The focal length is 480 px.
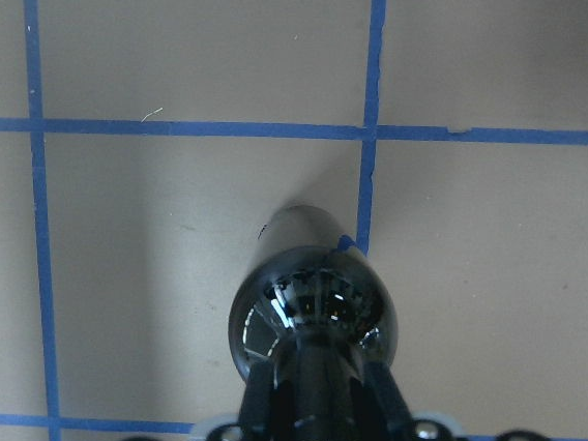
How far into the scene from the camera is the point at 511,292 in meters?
0.360

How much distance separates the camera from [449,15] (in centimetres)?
32.2

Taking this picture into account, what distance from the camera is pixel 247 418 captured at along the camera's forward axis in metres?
0.120

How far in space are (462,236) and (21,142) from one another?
33.0cm

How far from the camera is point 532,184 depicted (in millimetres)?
344

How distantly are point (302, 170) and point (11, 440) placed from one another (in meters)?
0.330

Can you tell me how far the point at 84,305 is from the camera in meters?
0.370

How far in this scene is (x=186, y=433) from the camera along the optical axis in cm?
38.9

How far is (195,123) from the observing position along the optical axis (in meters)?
0.340

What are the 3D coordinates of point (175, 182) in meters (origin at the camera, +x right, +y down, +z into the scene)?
(-0.087, -0.028, 0.349)

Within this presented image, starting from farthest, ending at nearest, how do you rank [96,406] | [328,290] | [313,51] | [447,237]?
1. [96,406]
2. [447,237]
3. [313,51]
4. [328,290]

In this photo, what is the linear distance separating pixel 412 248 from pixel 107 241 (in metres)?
0.229

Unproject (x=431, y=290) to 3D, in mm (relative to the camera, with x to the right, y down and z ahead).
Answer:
(103, 52, 361)

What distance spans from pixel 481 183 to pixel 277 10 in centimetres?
18.8

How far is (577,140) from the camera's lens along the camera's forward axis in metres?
0.337

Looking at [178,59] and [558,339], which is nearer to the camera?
[178,59]

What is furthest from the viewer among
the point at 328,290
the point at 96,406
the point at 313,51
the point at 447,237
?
the point at 96,406

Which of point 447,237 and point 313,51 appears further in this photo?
point 447,237

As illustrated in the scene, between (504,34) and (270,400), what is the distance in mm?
301

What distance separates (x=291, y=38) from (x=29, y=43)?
185 millimetres

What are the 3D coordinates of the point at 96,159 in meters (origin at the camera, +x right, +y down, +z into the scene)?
(-0.144, -0.044, 0.347)

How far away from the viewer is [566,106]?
0.332 m

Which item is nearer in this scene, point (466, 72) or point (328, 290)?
point (328, 290)
